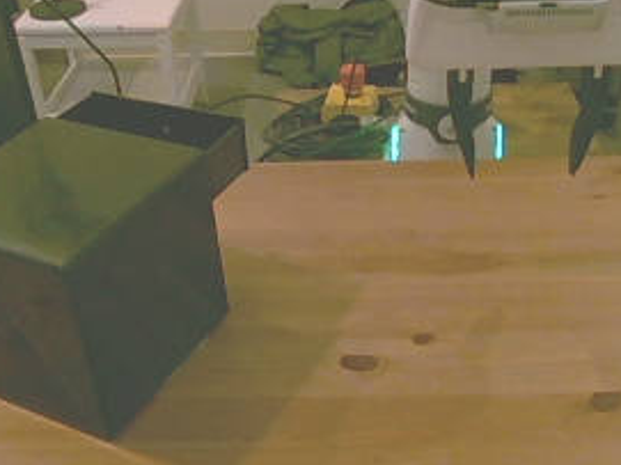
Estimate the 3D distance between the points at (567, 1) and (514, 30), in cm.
4.4
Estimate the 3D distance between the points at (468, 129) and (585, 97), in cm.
9.6
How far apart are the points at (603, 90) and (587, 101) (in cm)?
1.5
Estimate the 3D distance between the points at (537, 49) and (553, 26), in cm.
2.1
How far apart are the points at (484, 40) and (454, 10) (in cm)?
3.3
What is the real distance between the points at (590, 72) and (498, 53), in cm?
7.6
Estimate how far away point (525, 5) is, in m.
0.69
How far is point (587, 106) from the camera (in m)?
0.72
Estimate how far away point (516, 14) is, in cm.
69.2
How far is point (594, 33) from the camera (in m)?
0.69
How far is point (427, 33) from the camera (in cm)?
70.0
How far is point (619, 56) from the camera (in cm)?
69.8
